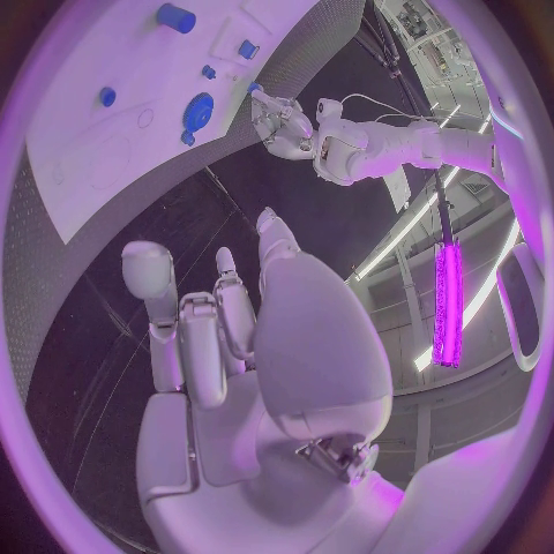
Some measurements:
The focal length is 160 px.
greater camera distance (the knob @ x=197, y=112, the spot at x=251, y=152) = spot at x=251, y=152
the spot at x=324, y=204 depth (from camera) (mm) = 955
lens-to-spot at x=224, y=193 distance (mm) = 956
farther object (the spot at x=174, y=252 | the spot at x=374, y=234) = spot at x=374, y=234
